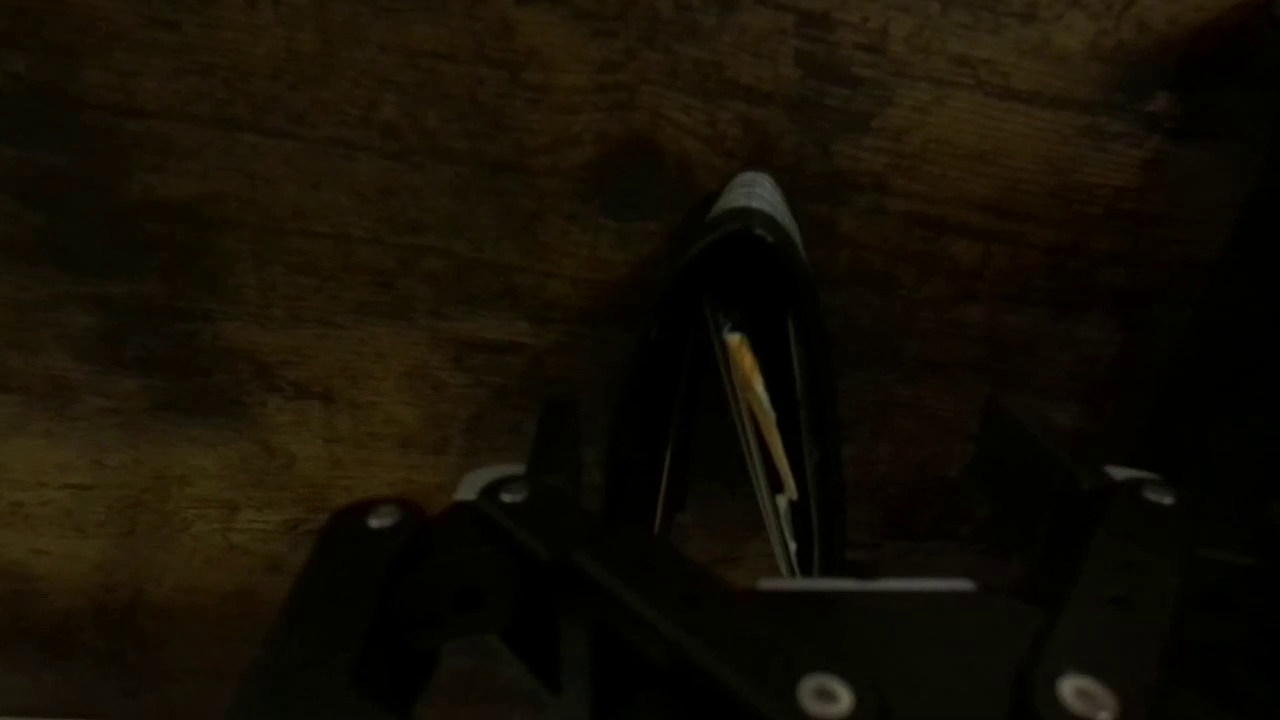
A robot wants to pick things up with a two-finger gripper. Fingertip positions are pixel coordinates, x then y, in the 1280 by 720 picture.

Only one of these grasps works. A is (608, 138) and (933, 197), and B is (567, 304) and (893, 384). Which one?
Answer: B

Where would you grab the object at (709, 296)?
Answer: [[586, 349], [862, 382]]

